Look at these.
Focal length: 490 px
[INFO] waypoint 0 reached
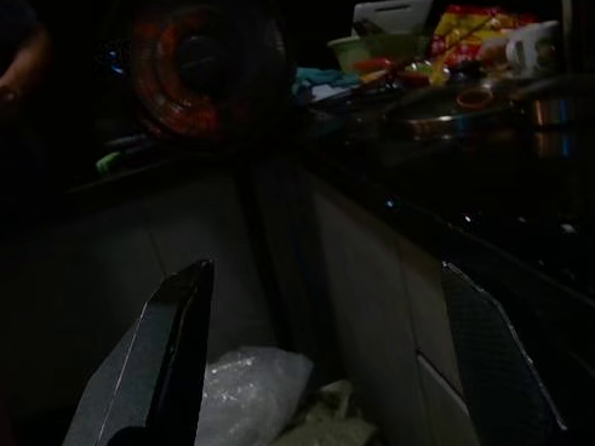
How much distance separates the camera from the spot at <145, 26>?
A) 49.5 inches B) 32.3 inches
B
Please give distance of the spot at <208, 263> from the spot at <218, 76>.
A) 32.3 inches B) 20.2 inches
A
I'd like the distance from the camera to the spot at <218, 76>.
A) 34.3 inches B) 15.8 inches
A
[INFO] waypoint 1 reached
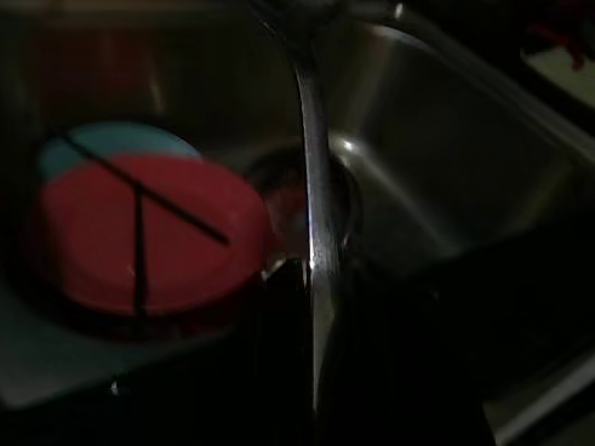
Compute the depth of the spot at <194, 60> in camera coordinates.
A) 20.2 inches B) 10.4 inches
A
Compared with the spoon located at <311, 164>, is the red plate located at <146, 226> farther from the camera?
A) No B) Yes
B
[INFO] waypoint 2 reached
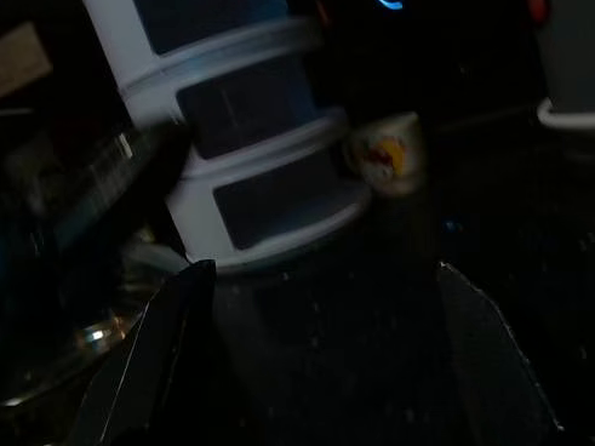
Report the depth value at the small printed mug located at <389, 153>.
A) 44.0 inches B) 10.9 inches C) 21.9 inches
C
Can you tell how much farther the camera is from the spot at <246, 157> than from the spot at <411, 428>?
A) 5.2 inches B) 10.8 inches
B
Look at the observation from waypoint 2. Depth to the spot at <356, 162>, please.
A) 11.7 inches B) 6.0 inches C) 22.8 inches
C
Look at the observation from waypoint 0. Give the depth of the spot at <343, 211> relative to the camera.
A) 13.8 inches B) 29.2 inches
B
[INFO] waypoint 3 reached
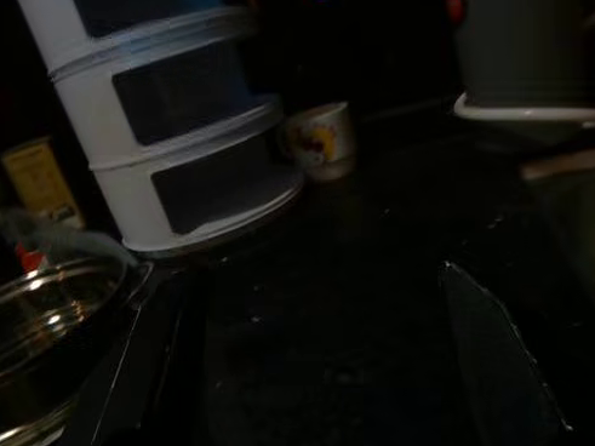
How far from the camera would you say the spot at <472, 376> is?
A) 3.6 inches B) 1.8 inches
A
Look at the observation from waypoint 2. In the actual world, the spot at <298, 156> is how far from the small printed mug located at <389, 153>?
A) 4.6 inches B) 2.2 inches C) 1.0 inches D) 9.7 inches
A
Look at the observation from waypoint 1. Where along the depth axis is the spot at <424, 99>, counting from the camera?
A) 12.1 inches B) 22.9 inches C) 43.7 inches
B
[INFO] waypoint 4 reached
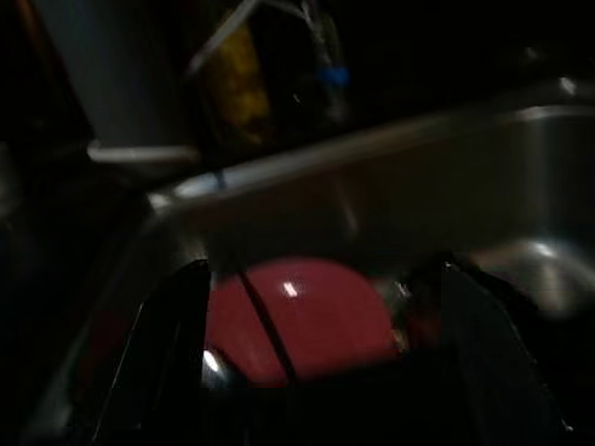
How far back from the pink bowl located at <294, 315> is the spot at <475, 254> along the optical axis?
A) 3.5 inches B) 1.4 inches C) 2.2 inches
A
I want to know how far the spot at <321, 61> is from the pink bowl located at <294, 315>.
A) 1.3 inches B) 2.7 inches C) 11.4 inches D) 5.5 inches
C
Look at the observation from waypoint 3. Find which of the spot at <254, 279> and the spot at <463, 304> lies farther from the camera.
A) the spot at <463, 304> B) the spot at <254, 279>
B
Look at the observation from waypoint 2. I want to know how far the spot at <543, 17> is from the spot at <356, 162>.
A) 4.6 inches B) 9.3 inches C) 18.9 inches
B
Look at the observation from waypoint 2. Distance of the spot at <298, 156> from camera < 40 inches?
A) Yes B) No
A
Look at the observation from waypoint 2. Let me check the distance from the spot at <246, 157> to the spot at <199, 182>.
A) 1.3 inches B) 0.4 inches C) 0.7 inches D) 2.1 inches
D
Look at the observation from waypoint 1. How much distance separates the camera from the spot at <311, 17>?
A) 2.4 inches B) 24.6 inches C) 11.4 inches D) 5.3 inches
D
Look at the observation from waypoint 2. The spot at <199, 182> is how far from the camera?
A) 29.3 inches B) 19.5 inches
B
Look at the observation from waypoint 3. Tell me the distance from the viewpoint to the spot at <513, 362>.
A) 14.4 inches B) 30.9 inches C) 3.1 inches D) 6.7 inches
C
